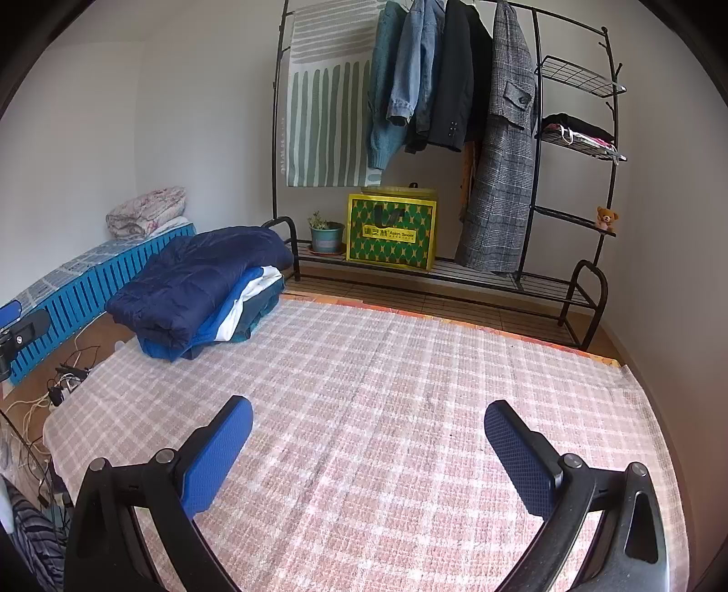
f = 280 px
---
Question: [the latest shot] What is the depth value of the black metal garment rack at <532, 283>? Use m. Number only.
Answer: 1.144

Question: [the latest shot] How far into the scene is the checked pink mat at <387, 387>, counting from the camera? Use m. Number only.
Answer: 0.411

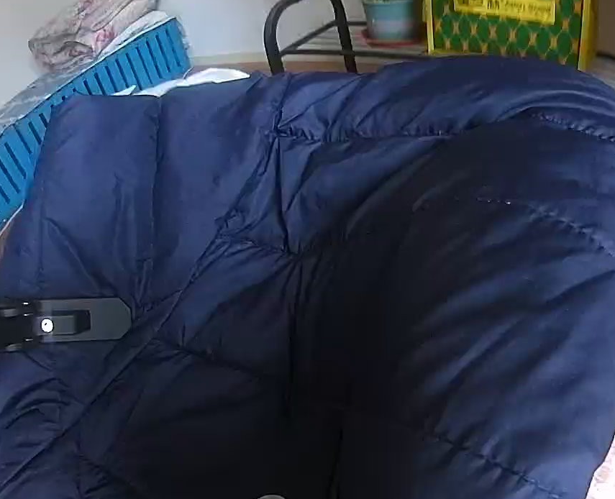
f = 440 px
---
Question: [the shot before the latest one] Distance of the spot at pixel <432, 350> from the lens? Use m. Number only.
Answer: 0.488

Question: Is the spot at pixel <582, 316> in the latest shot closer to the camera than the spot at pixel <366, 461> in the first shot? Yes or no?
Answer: yes

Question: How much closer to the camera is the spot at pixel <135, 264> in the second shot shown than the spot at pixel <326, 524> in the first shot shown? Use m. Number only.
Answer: 0.038

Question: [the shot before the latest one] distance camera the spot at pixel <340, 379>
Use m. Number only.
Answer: 0.426

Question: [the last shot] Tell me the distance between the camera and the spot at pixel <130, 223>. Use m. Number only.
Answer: 0.197

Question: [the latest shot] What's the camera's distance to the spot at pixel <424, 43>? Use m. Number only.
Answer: 0.926

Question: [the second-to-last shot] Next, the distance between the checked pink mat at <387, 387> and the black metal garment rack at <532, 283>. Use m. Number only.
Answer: 1.076

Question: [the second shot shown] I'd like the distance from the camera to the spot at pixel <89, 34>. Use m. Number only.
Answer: 1.719

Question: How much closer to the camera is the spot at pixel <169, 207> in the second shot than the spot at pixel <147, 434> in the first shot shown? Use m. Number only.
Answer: 0.103

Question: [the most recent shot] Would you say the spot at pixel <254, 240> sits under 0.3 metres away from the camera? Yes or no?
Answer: yes

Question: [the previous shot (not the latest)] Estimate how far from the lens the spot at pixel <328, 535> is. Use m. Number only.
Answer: 0.220

